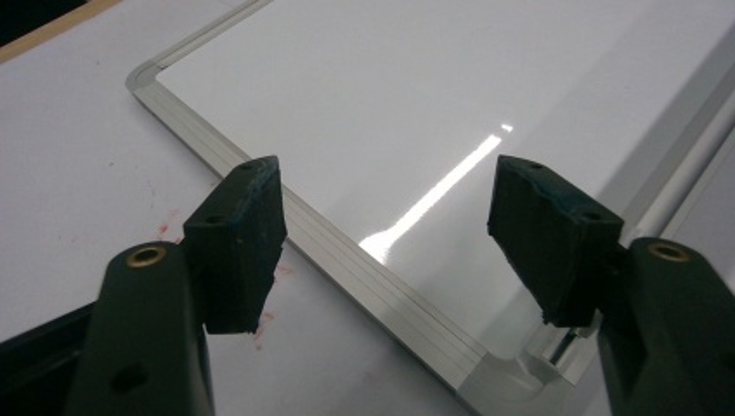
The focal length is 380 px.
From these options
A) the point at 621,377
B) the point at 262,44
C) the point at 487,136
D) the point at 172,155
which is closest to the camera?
the point at 621,377

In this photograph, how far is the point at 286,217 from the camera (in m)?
0.16

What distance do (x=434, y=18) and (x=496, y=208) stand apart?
178 mm

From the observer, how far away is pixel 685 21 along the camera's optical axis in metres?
0.20

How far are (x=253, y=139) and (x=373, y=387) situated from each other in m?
0.14

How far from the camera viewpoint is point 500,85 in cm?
19.7

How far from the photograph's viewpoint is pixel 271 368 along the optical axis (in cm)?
13.9

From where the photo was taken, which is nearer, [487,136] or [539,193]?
[539,193]

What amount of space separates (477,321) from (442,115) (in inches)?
4.17

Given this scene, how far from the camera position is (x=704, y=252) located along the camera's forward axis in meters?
0.14

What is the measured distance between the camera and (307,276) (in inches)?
6.22

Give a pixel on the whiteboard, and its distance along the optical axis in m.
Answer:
(451,113), 0.192 m

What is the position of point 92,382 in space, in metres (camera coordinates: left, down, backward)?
(0.036, 0.023, -0.049)

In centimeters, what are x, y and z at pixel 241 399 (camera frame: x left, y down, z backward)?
(4.5, 6.9, -13.4)

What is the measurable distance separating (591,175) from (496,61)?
0.09 metres

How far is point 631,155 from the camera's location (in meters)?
0.16

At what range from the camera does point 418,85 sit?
0.21 m

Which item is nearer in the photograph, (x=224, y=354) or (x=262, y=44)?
(x=224, y=354)
